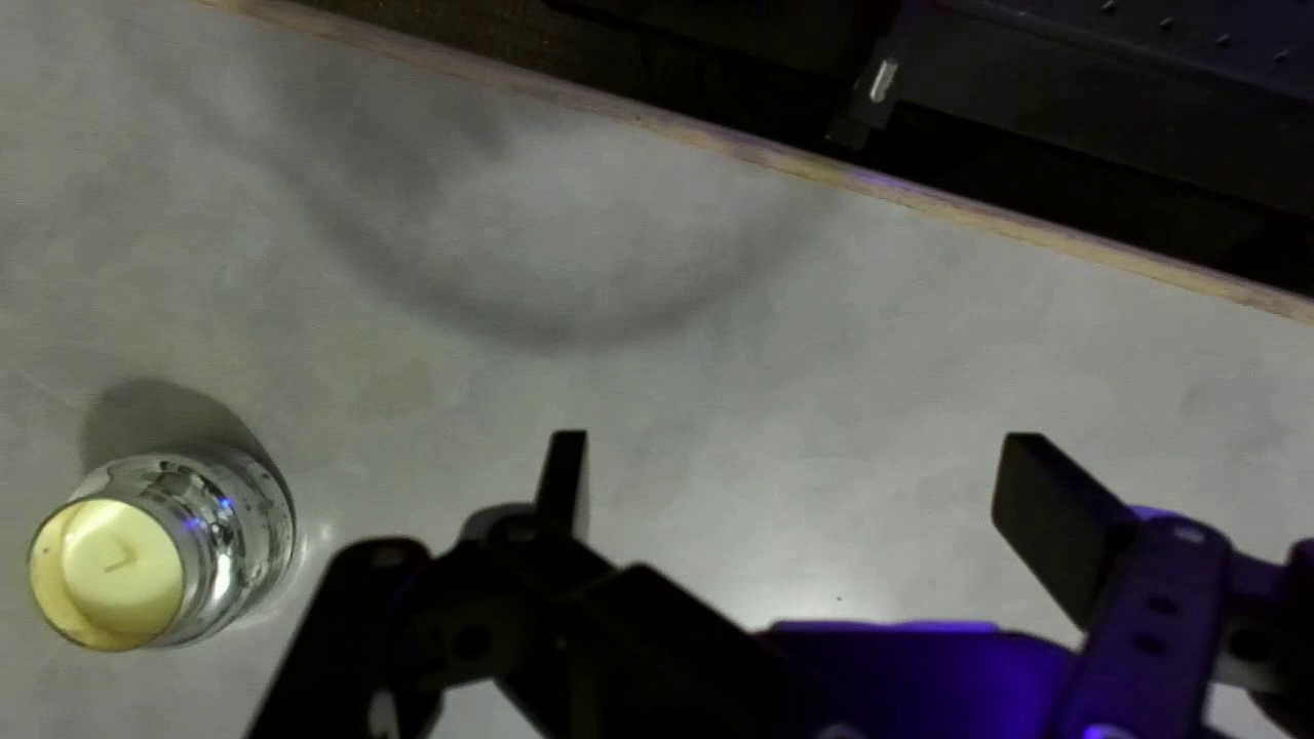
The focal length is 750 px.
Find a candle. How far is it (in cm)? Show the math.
Location: (107, 562)
Edge pixels: (101, 649), (112, 500)
Size in pixels = sqrt((112 - 101)^2 + (649 - 500)^2) = 149 px
Actual size: about 5.6 cm
Depth = focal length * actual size / size in pixels = 750 * 5.6 / 149 = 28.2 cm
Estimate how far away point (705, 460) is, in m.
0.321
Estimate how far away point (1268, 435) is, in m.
0.315
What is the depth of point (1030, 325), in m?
0.313
